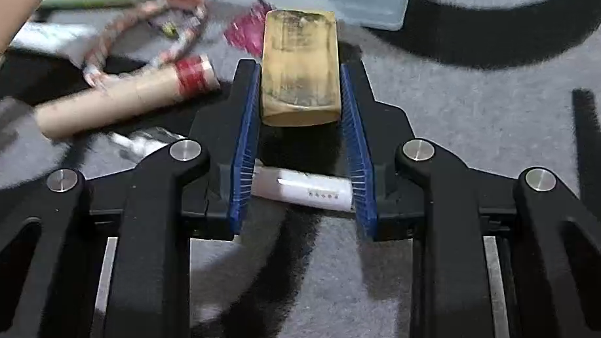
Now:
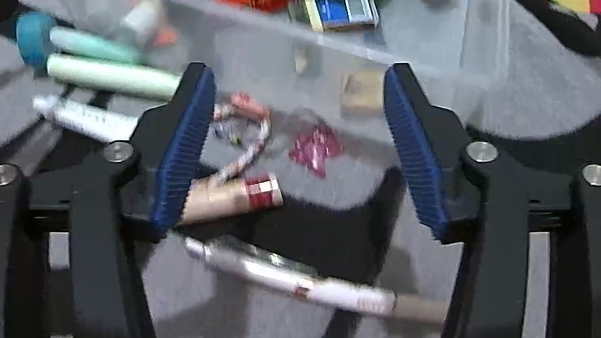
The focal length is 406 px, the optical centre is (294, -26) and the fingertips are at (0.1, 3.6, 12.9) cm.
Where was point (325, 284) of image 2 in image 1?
[270, 176]
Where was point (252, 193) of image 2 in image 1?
[183, 76]
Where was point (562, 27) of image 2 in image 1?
out of view
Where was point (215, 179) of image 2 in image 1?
[147, 70]
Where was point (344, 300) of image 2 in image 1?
[295, 196]
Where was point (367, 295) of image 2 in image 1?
[321, 186]
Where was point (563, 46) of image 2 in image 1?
out of view
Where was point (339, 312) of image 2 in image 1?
[291, 211]
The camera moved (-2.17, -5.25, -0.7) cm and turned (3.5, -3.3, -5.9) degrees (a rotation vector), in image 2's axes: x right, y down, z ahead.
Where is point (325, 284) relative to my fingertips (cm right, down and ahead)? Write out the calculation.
Match in image 1: (270, 176)
Lens distortion: too large to triangulate
Depth ≈ 12.9 cm
Right of the camera ≈ 1.3 cm
Down from the camera ≈ 12.6 cm
Offset = (right, down, depth) − fingertips = (1.3, 12.6, 12.9) − (0.1, 3.6, 12.9) = (1.2, 9.0, 0.0) cm
Is that point where the fingertips would close? no
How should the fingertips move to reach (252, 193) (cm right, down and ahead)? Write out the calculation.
Match in image 1: (183, 76)
Lens distortion: too large to triangulate
Depth ≈ 16.1 cm
Right of the camera ≈ -1.9 cm
Down from the camera ≈ 9.7 cm
Offset = (right, down, depth) − fingertips = (-1.9, 9.7, 16.1) − (0.1, 3.6, 12.9) = (-2.0, 6.1, 3.2) cm
Is that point where the fingertips would close? no
